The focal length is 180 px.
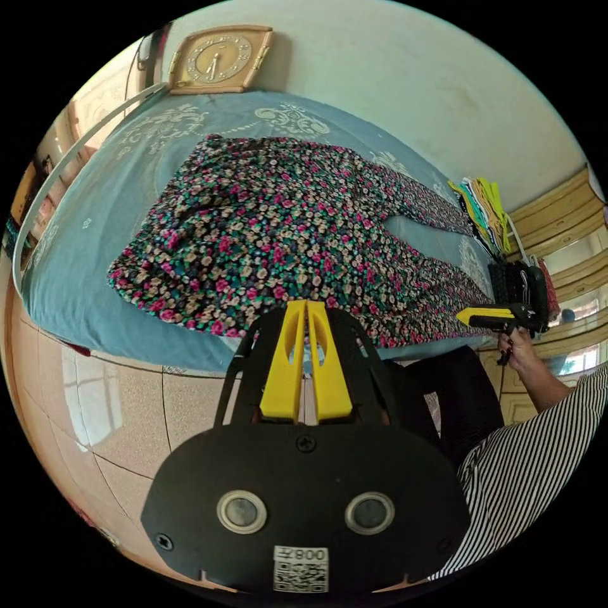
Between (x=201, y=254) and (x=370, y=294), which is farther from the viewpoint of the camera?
(x=370, y=294)

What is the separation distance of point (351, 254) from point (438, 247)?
51.2 centimetres

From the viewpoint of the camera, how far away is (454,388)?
52.8 centimetres

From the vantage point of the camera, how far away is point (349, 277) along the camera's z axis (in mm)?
379

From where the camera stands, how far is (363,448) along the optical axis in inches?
1.78

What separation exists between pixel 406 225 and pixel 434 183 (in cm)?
75.3

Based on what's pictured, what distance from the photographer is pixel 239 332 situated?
0.903 feet

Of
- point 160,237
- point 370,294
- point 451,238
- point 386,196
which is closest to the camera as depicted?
point 160,237

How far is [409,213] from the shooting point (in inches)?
22.10

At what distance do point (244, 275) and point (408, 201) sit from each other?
71.4 centimetres

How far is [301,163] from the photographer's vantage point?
418 mm

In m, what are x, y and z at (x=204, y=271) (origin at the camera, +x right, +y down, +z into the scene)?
(-0.180, -0.067, 0.279)

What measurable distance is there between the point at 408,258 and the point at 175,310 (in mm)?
602

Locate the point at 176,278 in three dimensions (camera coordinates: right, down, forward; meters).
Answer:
(-0.225, -0.053, 0.256)

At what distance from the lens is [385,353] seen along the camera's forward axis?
39.7cm

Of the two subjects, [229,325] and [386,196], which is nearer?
[229,325]

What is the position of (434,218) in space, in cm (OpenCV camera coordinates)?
(60.0, -42.6, 64.4)

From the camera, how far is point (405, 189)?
0.609 meters

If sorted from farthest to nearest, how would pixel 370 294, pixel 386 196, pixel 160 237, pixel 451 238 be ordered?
1. pixel 451 238
2. pixel 386 196
3. pixel 370 294
4. pixel 160 237

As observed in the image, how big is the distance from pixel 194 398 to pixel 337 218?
1.085 metres

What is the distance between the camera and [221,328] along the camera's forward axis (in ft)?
0.882

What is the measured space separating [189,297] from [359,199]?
0.505 metres

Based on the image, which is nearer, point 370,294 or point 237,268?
point 237,268
